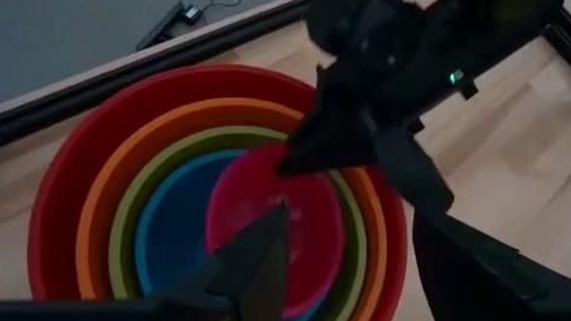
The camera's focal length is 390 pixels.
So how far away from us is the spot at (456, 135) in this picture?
Depth: 50.4cm.
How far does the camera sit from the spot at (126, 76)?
It's about 42.0cm away.
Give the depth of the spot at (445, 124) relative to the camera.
50.6cm.
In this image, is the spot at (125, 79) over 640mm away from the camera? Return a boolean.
False
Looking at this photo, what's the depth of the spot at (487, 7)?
Its depth is about 18.1cm.
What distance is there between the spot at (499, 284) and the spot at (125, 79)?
Around 42.0cm, point to point.
